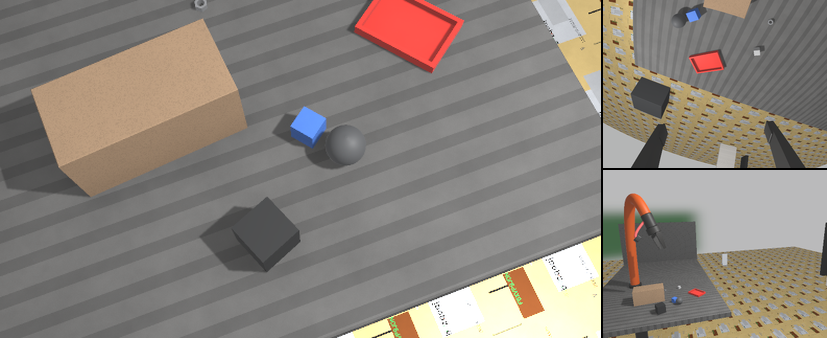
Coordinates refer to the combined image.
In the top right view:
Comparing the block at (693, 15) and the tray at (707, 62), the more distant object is the tray.
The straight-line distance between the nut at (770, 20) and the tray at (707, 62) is 230mm.
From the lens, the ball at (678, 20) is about 344mm away.
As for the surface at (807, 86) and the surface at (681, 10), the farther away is the surface at (807, 86).
